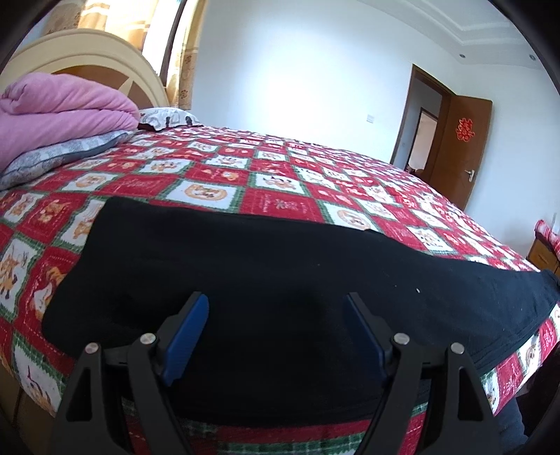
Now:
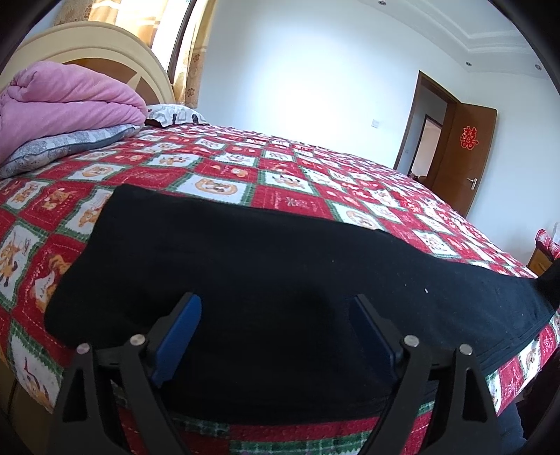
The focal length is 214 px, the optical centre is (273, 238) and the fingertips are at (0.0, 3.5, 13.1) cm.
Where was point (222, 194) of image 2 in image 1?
[211, 199]
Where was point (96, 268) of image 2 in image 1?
[89, 280]
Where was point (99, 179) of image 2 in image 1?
[92, 189]
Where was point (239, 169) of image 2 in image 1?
[230, 172]
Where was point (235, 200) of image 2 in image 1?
[223, 205]
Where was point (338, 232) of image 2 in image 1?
[327, 233]
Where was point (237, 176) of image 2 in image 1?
[227, 179]
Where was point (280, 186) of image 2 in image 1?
[270, 188]
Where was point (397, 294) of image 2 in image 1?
[387, 295]
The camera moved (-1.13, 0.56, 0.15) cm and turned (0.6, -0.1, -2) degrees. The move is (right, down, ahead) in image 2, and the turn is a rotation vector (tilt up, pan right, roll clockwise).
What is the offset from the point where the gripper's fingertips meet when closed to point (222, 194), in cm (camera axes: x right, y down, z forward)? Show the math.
Match in image 1: (211, 199)
Lens distortion: small
Corrected for the turn = (211, 199) rotated by (-0.6, 0.1, 2) degrees = (213, 199)
Shift in x = 213 - 222 = -9 px, too small to triangulate
Estimated depth ~ 23.8 cm
Right of the camera ~ -5.8 cm
Down from the camera ~ -5.1 cm
From the fingertips = (right, down, depth) - fingertips = (-5.8, -5.1, 23.8) - (0.0, 3.5, 13.1) = (-5.8, -8.6, 10.7) cm
Between the fingers? no
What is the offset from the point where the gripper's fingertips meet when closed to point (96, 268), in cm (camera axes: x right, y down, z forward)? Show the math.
Match in image 1: (89, 280)
Lens distortion: too large to triangulate
Estimated depth ~ 9.5 cm
Right of the camera ~ -10.5 cm
Down from the camera ~ 1.8 cm
From the fingertips = (right, down, depth) - fingertips = (-10.5, 1.8, 9.5) - (0.0, 3.5, 13.1) = (-10.5, -1.7, -3.6) cm
Between the fingers? no
